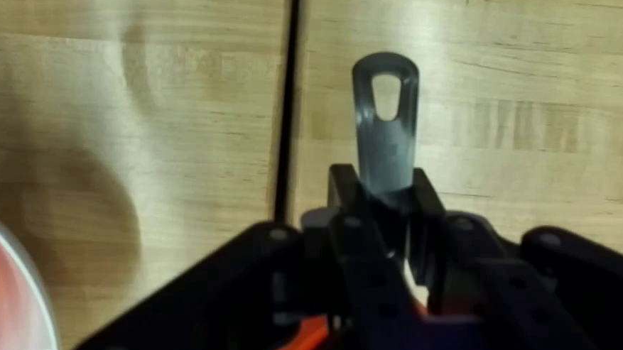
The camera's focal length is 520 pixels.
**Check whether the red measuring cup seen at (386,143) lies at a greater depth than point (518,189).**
no

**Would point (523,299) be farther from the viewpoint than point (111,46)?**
no

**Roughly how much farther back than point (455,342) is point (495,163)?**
0.192 m behind.

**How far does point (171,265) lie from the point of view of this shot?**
I'd estimate 0.283 m.

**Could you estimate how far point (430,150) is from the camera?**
0.281 m from the camera.

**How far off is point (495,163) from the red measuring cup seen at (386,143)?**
My estimate is 0.155 m.

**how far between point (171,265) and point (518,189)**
roughly 0.193 m

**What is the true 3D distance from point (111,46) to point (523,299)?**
0.230 m

